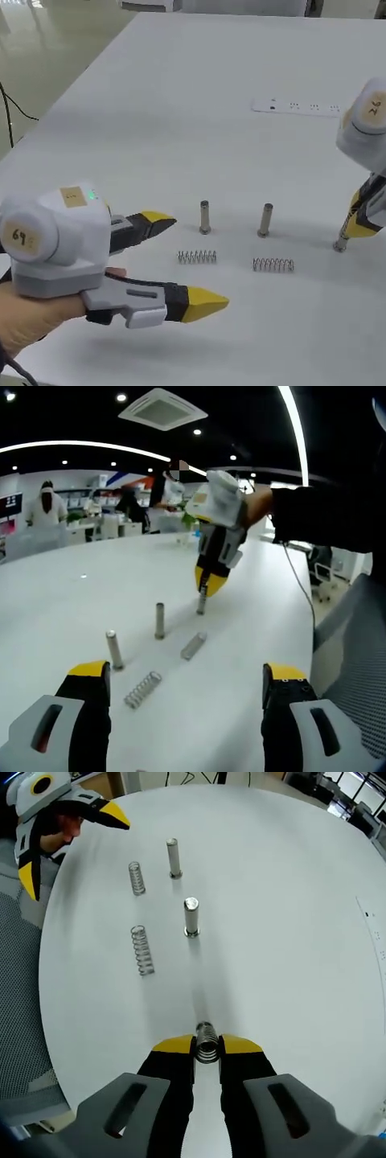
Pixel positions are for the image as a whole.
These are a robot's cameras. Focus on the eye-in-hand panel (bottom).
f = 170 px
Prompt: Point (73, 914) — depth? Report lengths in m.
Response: Close to 0.188 meters.

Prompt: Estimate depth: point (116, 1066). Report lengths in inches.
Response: Somewhere near 5.9 inches.

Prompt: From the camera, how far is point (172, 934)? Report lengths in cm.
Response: Around 18.0 centimeters.

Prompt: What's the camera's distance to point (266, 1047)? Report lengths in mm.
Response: It's 154 millimeters away.

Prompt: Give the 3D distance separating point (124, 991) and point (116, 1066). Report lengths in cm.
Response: It's about 8.6 centimeters.

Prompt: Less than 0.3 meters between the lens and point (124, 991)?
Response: yes

